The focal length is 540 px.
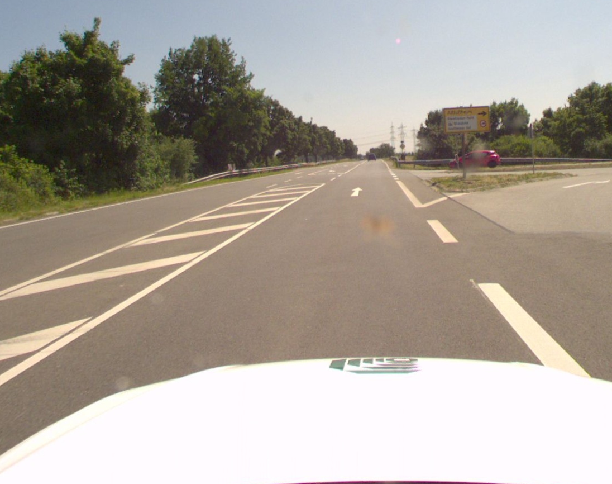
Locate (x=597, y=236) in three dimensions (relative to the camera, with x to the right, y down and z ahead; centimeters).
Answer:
(507, -8, 899)

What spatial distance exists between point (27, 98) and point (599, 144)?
190 ft

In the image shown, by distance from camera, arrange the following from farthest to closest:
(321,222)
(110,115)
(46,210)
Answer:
(110,115)
(46,210)
(321,222)

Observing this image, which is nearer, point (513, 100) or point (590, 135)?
point (590, 135)

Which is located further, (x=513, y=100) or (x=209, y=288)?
(x=513, y=100)

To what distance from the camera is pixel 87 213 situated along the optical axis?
17327 millimetres

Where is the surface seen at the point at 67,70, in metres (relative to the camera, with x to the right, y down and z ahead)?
(-11.45, -8.31, 26.79)

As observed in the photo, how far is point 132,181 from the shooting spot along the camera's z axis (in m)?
31.6

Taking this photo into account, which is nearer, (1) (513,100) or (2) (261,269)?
(2) (261,269)

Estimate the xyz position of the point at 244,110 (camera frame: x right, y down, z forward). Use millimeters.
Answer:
(-5019, -11002, 45335)

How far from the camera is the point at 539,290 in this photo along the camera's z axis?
5.92 m

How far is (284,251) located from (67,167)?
20.7 metres

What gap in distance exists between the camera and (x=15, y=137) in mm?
26067

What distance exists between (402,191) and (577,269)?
1437cm

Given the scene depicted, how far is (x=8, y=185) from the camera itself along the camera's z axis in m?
22.0

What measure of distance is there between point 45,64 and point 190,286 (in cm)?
2432

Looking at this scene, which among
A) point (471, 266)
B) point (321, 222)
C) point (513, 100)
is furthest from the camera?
point (513, 100)

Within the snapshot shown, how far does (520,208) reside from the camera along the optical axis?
13811 mm

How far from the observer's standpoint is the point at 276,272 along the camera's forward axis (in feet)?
24.2

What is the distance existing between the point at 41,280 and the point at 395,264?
455 cm

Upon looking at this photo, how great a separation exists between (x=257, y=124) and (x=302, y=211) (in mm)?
33384

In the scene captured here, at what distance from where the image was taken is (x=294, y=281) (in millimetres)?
6935

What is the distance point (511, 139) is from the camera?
61722 mm
